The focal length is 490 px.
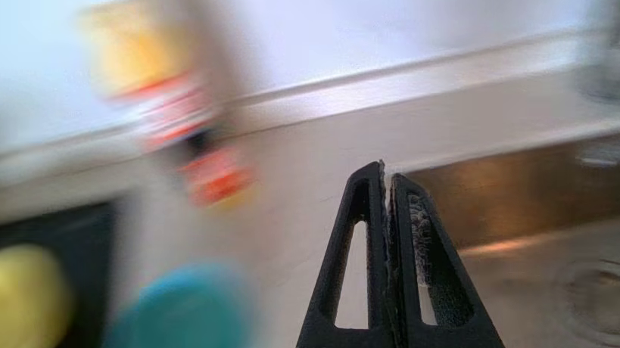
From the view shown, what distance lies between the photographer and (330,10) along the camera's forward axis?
0.500 m

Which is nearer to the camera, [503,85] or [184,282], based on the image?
[184,282]

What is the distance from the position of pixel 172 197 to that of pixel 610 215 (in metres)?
0.585

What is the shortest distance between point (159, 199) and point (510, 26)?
0.435 metres

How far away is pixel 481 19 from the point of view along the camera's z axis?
52.7 centimetres

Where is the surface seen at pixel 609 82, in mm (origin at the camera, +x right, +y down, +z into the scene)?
(330, -100, 529)

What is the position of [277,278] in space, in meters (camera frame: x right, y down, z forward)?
(-0.031, 0.102, 0.481)

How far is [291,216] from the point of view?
0.523 metres

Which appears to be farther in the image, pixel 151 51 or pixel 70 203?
pixel 70 203

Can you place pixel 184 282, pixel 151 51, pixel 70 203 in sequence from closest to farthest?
pixel 151 51
pixel 184 282
pixel 70 203

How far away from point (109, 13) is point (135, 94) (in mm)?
64

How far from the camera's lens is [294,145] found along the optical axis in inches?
22.97

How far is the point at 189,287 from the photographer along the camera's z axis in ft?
1.471

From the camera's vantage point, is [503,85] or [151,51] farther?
[503,85]

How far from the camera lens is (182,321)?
452 millimetres

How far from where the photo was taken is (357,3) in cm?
49.8

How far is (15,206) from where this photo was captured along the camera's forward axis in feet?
1.948

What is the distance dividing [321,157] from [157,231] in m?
0.198

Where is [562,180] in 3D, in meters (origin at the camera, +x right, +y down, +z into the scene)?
(0.312, 0.008, 0.591)

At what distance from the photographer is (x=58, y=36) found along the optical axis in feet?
1.605

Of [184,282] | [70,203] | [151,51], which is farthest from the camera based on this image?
[70,203]

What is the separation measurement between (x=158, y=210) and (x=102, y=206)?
0.232 feet

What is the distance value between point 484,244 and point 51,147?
1.876ft
